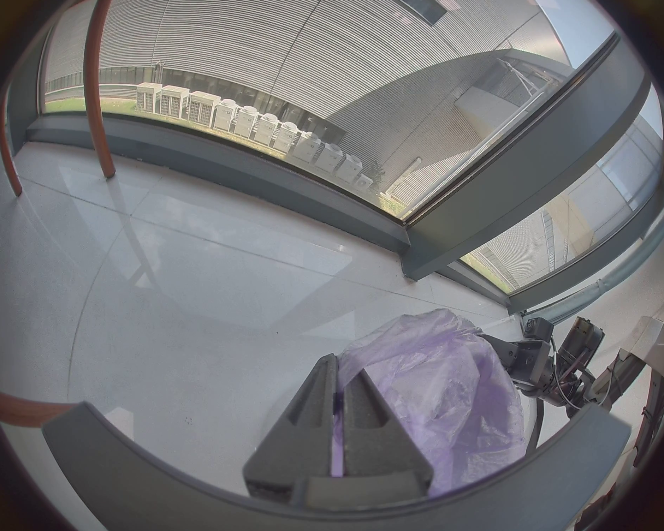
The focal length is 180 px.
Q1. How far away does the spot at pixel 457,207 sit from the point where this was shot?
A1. 15.0 in.

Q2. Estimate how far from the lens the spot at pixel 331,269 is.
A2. 15.3 in.

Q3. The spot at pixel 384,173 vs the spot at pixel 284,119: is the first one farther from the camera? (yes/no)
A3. Yes.

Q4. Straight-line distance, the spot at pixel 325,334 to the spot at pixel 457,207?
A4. 16.5 in.

